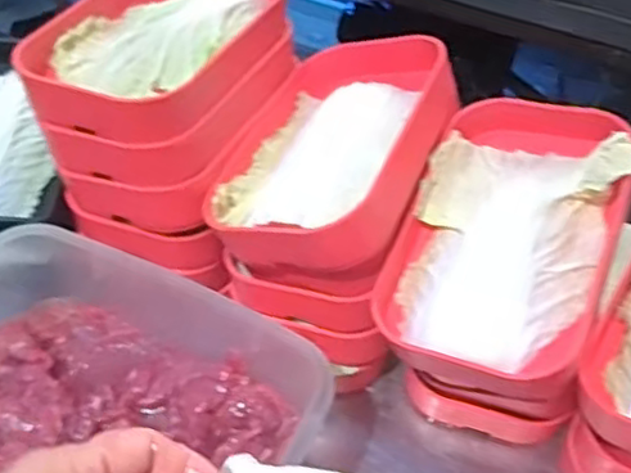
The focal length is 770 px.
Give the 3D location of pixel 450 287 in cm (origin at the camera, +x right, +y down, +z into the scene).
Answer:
(7.9, 3.0, 45.3)

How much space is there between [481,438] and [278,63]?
30.7 cm

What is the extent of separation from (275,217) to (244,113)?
93 millimetres

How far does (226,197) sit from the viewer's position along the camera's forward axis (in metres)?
0.500

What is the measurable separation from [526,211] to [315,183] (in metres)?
0.130

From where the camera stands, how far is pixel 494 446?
55.3 centimetres

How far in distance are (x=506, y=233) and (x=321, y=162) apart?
0.398 ft

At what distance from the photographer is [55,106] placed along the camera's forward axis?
0.477 meters

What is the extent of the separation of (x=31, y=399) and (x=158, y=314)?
0.096m

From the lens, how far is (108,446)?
294mm

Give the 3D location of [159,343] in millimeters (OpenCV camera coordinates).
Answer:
(-108, 75, 533)

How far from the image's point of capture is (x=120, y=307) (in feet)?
1.764

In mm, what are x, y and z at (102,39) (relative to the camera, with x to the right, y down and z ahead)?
(-147, -136, 534)

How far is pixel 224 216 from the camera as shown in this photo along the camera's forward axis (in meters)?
0.498

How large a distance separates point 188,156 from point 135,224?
2.73 inches

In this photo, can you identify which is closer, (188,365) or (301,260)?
(301,260)

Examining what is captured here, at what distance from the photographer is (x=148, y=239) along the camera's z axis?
533mm

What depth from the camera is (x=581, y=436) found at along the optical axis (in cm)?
51.2

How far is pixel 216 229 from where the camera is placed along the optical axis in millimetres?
493

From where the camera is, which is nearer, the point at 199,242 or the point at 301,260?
the point at 301,260
